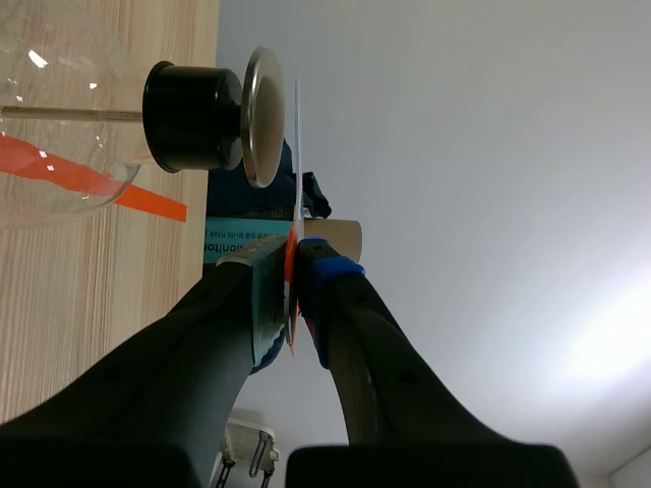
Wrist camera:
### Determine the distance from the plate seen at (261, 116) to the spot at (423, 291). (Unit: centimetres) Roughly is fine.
around 122 centimeters

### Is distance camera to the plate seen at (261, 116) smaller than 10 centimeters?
nope

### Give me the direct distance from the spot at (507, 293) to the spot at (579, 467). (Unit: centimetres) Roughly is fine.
around 153 centimeters

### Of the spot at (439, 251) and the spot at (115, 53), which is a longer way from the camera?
the spot at (439, 251)

